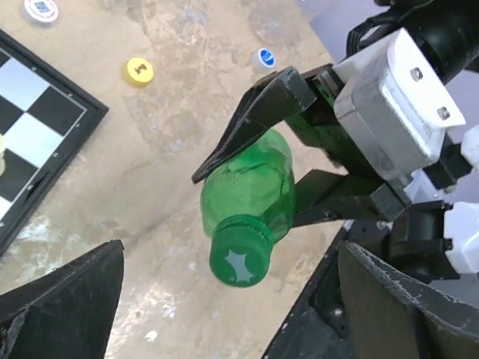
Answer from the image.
The yellow cap and the green bottle differ in depth, and the closer of them is the green bottle.
The yellow cap is roughly 1.2 inches across.
The green bottle has a width of 2.2 inches.
